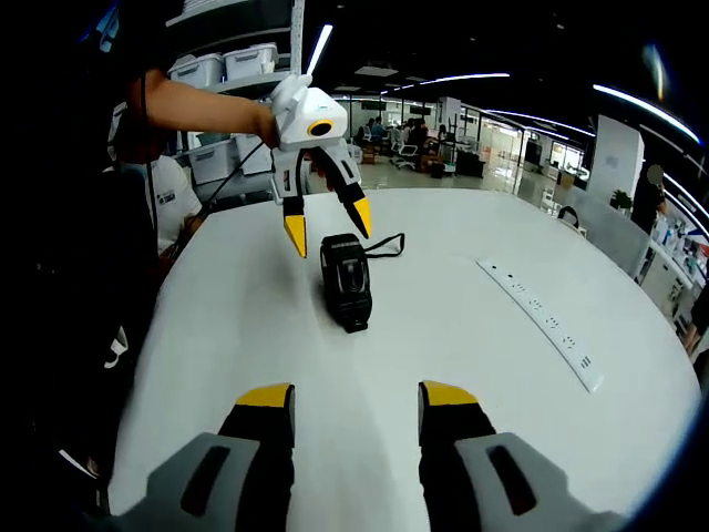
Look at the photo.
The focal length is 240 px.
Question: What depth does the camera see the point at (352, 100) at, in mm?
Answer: It's about 4749 mm away.

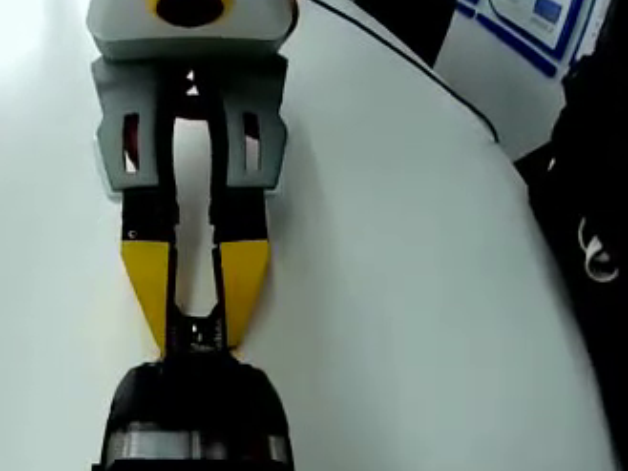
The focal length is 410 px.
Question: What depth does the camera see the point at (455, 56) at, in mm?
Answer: It's about 1973 mm away.

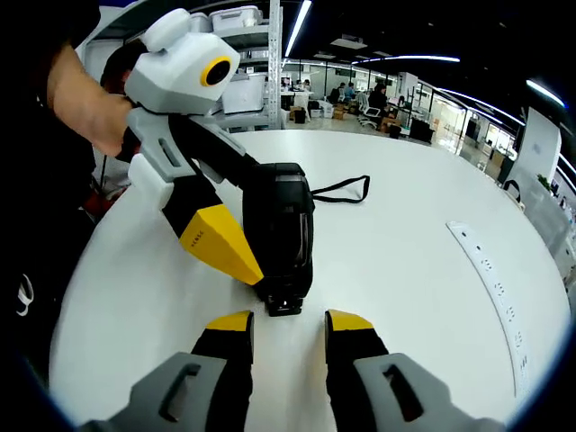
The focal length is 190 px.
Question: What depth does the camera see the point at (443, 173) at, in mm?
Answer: It's about 368 mm away.

